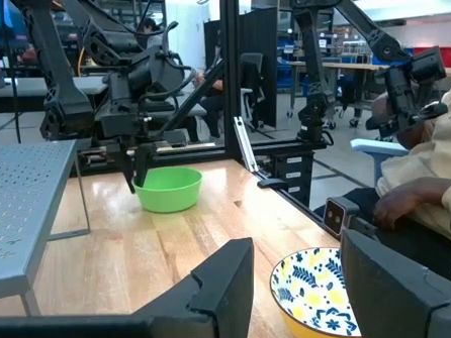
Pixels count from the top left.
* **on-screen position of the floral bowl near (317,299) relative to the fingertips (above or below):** below
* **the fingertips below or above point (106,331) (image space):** above
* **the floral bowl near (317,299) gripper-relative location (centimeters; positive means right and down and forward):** [+4.4, +16.9, +17.9]
